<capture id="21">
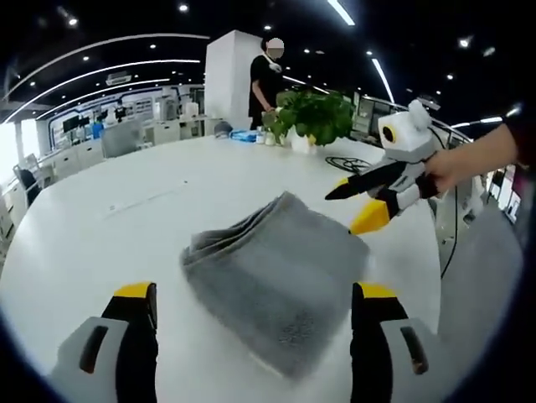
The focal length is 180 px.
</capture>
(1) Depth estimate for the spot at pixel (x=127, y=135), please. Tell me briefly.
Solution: About 163.3 centimetres.
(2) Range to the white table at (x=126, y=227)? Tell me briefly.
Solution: Close to 24.9 centimetres.
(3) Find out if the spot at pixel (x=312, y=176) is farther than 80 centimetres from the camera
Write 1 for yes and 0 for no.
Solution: 0
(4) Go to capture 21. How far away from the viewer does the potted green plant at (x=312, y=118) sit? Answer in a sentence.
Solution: It's 60.4 centimetres away.
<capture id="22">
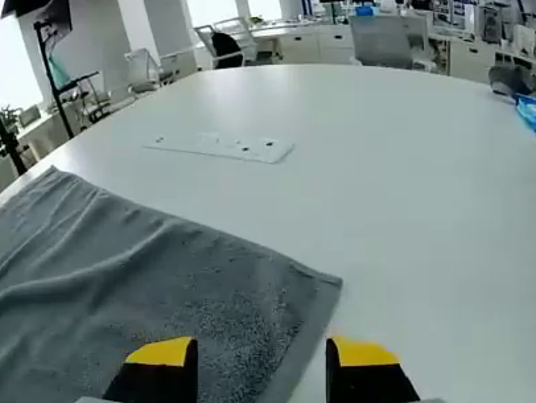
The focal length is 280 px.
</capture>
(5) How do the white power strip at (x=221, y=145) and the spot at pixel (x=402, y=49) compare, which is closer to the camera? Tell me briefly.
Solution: The white power strip at (x=221, y=145).
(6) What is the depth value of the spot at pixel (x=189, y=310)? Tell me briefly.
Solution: Somewhere near 18.8 centimetres.
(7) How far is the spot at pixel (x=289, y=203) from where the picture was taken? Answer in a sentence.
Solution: Its depth is about 27.3 centimetres.
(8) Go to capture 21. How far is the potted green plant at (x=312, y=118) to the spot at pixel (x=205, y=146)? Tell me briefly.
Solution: About 48.2 centimetres apart.
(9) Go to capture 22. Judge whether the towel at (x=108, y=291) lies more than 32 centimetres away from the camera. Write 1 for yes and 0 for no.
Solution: 0
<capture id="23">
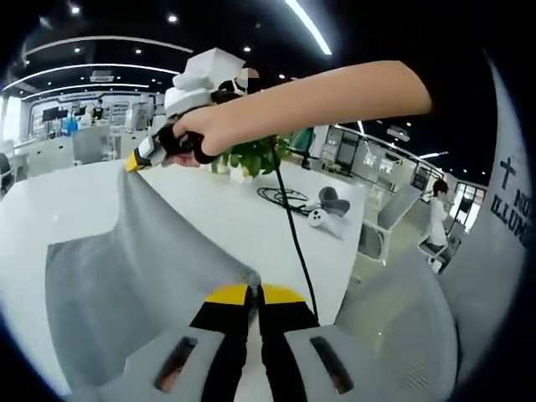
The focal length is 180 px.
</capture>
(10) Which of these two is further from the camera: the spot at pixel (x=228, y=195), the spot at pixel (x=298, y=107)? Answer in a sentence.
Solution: The spot at pixel (x=228, y=195) is further away.
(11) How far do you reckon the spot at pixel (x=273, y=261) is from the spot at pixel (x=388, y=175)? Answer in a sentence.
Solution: My estimate is 663.9 centimetres.
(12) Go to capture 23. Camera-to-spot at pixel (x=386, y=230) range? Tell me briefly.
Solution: Roughly 96.4 centimetres.
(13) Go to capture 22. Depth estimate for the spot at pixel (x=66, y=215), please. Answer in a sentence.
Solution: The camera is 32.7 centimetres from the spot at pixel (x=66, y=215).
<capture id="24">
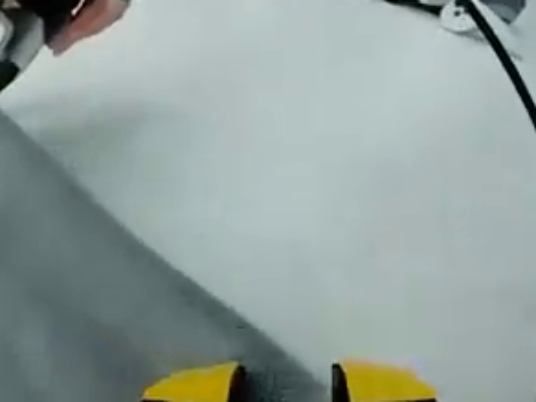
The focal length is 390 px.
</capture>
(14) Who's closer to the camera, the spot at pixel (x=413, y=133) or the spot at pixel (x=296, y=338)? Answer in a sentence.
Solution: The spot at pixel (x=296, y=338) is nearer.
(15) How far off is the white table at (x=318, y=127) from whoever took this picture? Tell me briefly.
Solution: Somewhere near 25.8 centimetres.
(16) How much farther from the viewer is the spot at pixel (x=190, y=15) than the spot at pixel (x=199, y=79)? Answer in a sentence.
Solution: It's 11.8 centimetres deeper.
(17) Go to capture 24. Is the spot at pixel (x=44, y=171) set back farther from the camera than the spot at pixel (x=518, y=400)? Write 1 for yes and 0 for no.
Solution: 1
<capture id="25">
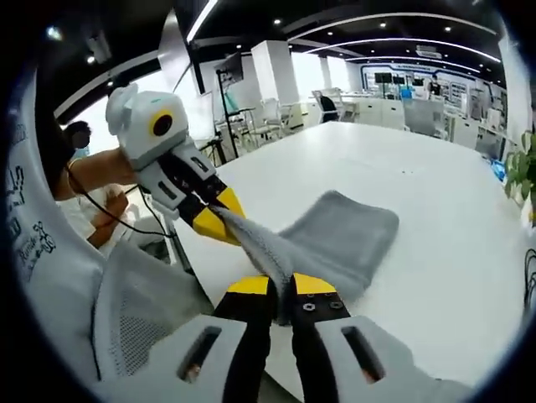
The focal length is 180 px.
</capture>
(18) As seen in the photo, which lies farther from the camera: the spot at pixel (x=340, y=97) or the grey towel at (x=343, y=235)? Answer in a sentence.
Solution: The spot at pixel (x=340, y=97) is further away.
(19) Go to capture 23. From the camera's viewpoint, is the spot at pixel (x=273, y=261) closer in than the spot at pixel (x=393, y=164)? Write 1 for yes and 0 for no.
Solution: 1
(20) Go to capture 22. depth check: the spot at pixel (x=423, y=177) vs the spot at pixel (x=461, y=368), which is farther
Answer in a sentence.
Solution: The spot at pixel (x=423, y=177) sits farther back.
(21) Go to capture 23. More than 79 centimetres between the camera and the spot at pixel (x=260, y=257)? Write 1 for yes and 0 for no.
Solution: 0
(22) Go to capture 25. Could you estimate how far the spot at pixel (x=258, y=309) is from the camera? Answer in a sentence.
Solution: Its depth is about 6.7 centimetres.
